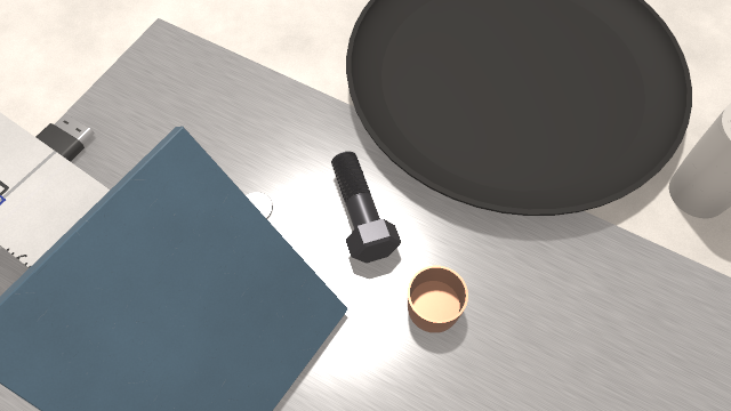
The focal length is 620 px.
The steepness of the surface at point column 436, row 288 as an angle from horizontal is 1°.
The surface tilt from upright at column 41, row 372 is 41°.
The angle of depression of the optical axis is 62°.
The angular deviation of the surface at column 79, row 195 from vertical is 90°.
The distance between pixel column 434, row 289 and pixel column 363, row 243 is 4.6 cm.
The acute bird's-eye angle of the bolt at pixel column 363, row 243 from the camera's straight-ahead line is 18°.
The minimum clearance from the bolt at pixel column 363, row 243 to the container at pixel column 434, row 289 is 2.1 cm.
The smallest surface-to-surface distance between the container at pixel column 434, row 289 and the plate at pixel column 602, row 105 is 4.2 cm.
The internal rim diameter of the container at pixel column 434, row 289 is 2.8 cm.
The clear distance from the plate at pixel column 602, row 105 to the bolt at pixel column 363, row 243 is 1.3 cm.
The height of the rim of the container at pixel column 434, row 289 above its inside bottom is 1.6 cm.
